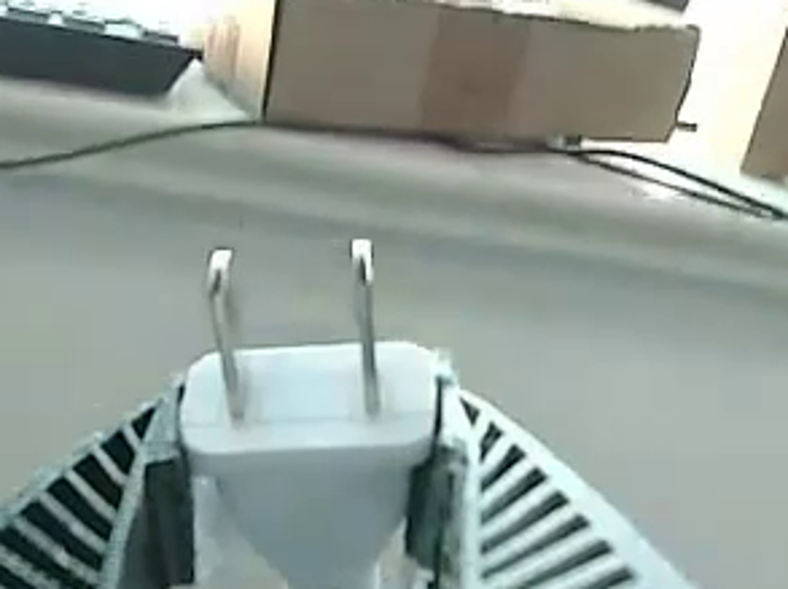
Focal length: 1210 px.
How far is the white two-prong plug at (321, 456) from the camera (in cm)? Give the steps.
Actual span ≈ 2.5 cm
Edges: (181, 427), (410, 475)
Span in the image = sqrt((410 - 181)^2 + (475 - 427)^2) = 234 px
Depth = focal length * actual span / span in the image = 1210 * 2.5 / 234 = 12.9 cm
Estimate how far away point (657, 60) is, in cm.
51.9
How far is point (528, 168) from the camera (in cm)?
50.4
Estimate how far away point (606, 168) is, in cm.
52.4
